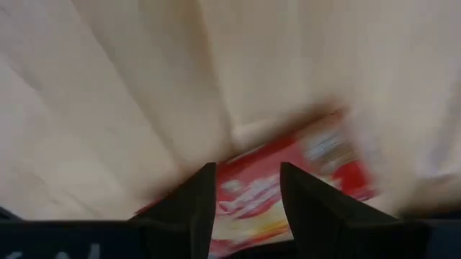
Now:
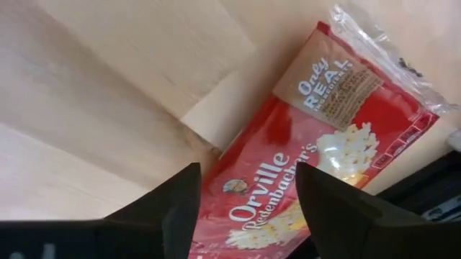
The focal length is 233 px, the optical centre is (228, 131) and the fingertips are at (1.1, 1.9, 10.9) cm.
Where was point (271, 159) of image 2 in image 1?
[266, 178]
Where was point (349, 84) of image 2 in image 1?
[336, 153]
